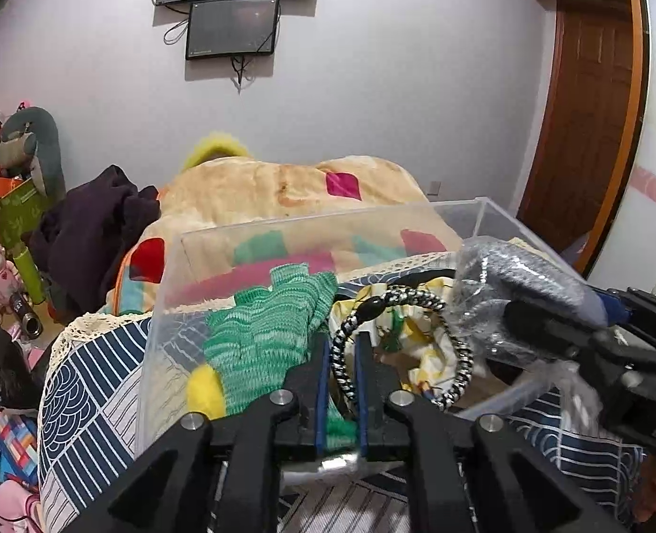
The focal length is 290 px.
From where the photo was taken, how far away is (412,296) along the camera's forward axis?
13.2 centimetres

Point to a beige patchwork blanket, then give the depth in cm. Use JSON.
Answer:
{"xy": [298, 190], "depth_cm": 62.5}

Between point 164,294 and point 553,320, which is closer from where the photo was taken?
point 553,320

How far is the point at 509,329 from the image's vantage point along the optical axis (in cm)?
10.6

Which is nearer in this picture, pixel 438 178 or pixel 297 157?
pixel 297 157

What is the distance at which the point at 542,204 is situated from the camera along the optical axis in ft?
5.498

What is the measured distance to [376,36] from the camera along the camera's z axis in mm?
1095

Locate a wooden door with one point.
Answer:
[582,105]

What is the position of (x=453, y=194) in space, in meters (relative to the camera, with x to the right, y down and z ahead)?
(0.844, -0.490, 1.793)

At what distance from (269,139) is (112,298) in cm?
111.6

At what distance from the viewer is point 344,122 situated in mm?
1346

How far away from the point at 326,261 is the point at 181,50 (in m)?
1.356

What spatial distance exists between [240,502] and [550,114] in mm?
2407

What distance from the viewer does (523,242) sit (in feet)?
0.609

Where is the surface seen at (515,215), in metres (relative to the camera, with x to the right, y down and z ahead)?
(1.529, -0.426, 2.005)

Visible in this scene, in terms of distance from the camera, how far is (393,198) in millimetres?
692

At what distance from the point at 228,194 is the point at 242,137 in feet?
2.742

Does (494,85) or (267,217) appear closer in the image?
(267,217)

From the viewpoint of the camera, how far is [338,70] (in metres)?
1.177

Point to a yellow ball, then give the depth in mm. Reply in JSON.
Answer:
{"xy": [206, 391], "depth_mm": 117}

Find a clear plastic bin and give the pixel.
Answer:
[298, 228]
